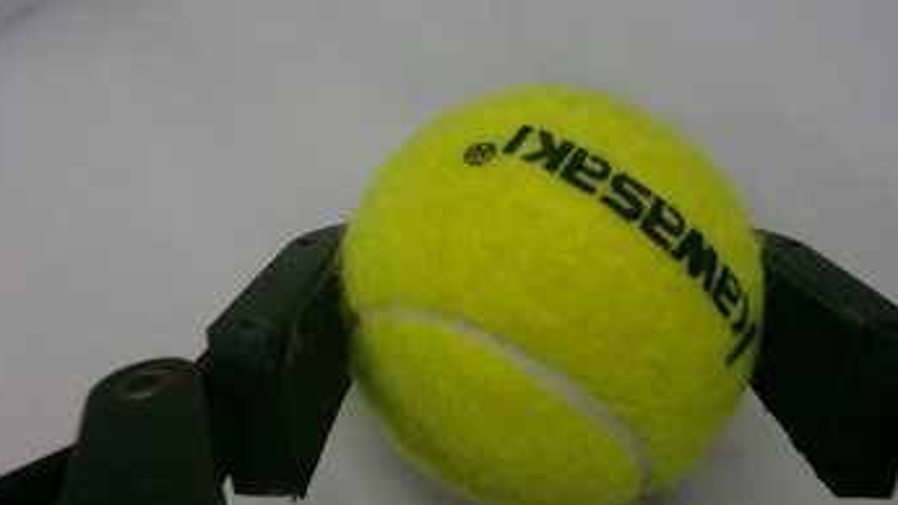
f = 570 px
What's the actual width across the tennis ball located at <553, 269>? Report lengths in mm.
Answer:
59 mm
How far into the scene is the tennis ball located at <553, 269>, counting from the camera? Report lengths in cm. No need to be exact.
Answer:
7 cm
